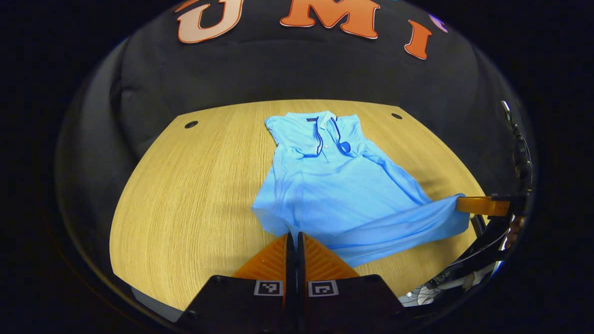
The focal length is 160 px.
is the wooden table @ (186, 189) closer than 13 centimetres to the camera
Answer:
no
What's the distance between the light blue polo shirt @ (340, 189) and the wooden table @ (186, 189) (centimeters)?
Answer:
about 31.5 centimetres
Please verify whether the lens is less than 7 centimetres from the spot at (278, 252).
Answer:
no
depth of the light blue polo shirt @ (340, 189)
Give it in centimeters.
Answer:
about 28.4 centimetres
